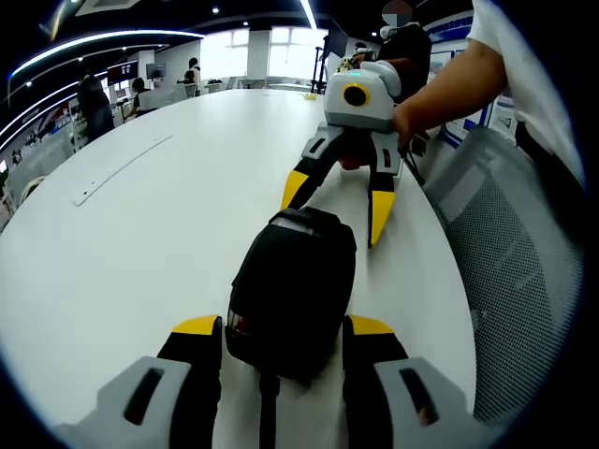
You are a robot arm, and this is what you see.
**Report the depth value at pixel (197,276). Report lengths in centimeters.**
Around 14.6 cm.

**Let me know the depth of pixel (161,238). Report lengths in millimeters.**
Around 168 mm.

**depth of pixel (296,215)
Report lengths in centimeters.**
It's about 8.1 cm away.

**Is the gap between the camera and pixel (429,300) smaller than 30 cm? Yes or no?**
yes

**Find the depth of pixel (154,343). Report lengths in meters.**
It's about 0.099 m away.

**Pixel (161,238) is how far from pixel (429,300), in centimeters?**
They're about 26.9 cm apart.

